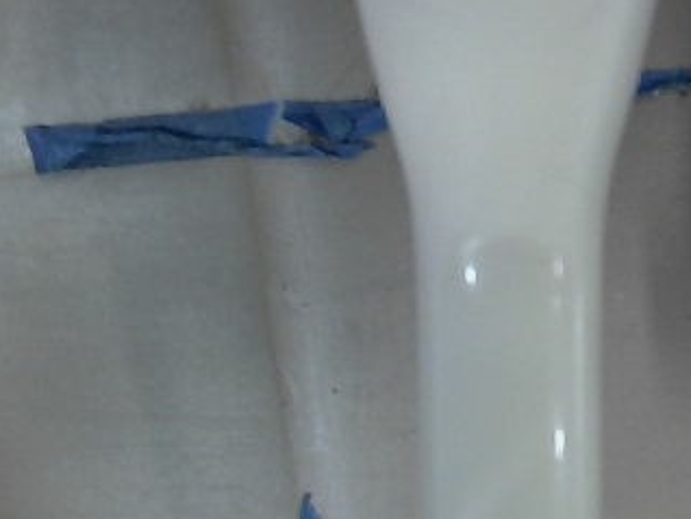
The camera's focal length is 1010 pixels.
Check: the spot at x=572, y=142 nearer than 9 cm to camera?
no
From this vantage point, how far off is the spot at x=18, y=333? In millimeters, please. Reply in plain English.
The distance between the lens and the spot at x=18, y=333 is 242 mm.
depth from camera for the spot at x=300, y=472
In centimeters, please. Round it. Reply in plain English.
The camera is separated from the spot at x=300, y=472 by 24 cm.
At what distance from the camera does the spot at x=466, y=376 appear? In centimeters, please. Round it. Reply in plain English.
In this image, the depth of the spot at x=466, y=376 is roughly 14 cm.
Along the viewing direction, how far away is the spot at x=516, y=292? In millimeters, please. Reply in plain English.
The estimated depth of the spot at x=516, y=292 from the camera is 135 mm.
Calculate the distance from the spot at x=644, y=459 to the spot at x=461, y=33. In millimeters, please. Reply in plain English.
distance from the spot at x=644, y=459 to the spot at x=461, y=33 is roughly 119 mm
